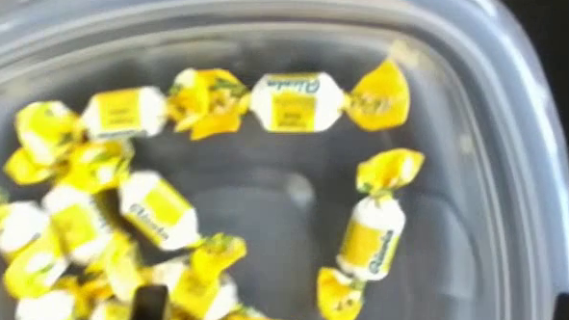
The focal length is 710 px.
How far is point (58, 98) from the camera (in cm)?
23.3
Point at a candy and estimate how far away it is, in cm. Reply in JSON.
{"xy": [124, 114], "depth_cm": 21.7}
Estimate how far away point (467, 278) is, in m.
0.218
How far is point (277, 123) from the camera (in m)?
0.210
